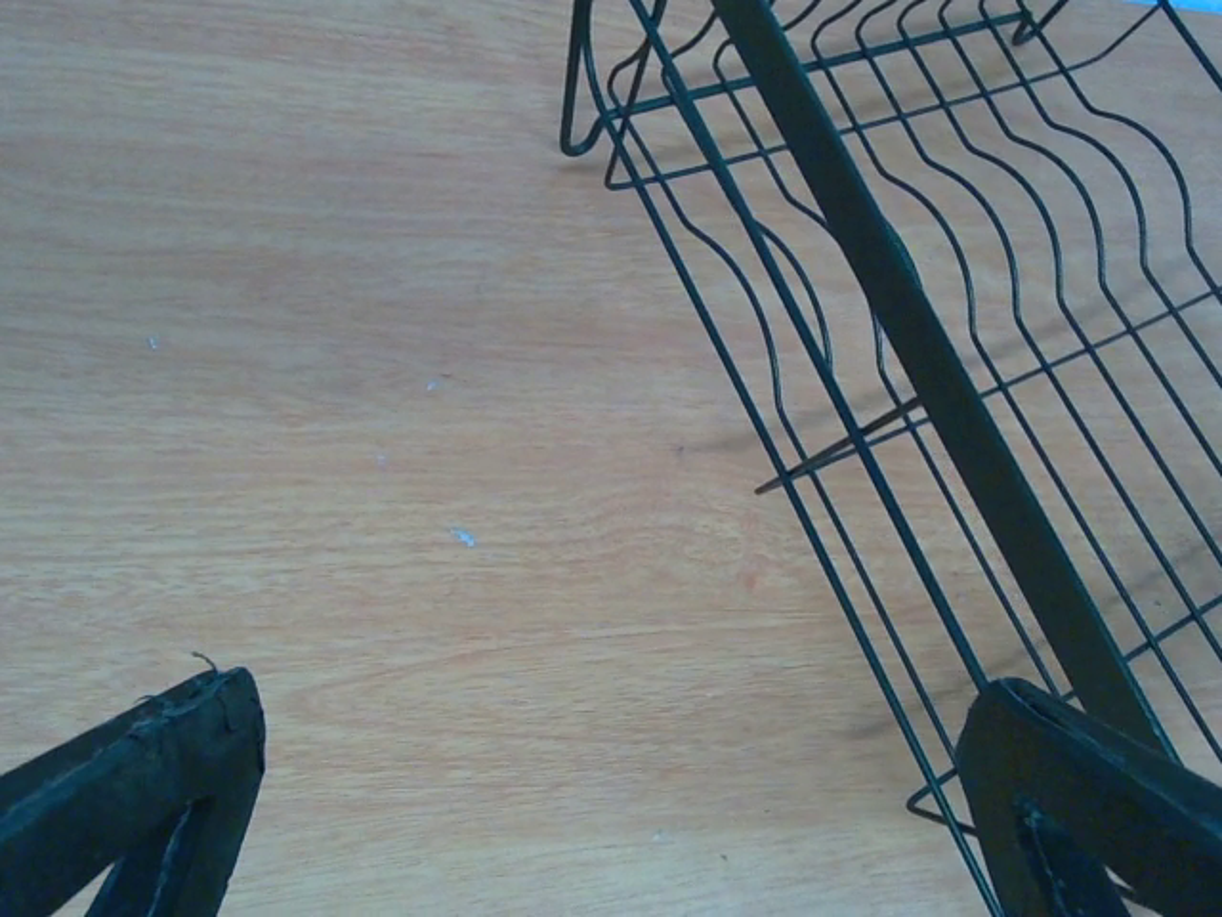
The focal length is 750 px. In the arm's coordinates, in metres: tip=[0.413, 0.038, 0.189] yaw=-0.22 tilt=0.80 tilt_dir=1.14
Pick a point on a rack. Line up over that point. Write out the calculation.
Rack: at (930, 234)
Spot straight below the gripper: (504, 710)
Error right in the image ≈ 0.191 m
Error up in the image ≈ 0.218 m
Image right, in the arm's axes = (cos(yaw), sin(yaw)) = (cos(-0.22), sin(-0.22)) = (0.976, -0.218)
Image up, in the arm's axes = (-sin(yaw), cos(yaw)) = (0.218, 0.976)
Move = error right × image right + error up × image up = 0.191 × (0.976, -0.218) + 0.218 × (0.218, 0.976) = (0.234, 0.171) m
Goal = tip + move = (0.413, 0.038) + (0.234, 0.171) = (0.647, 0.209) m
Distance to move = √(0.234² + 0.171²) = 0.290 m
Lined up before moving (within 0.02 m)? 0.290 ≥ 0.02, so no
